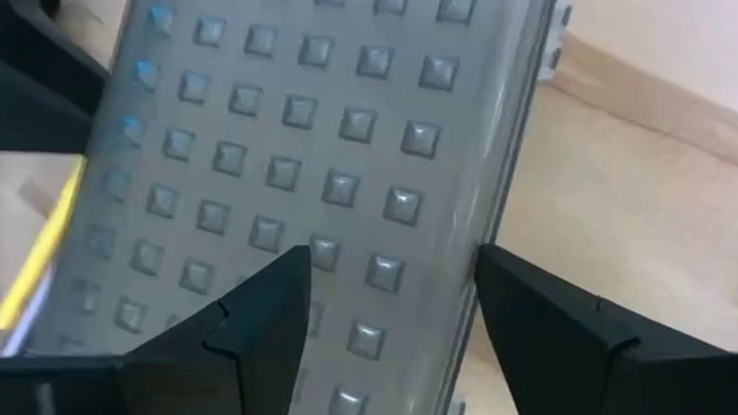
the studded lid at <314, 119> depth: 12.1 cm
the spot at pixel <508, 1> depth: 11.1 cm
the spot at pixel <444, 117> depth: 11.3 cm
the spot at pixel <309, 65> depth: 12.2 cm
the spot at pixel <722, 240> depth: 14.3 cm
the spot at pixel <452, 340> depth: 11.4 cm
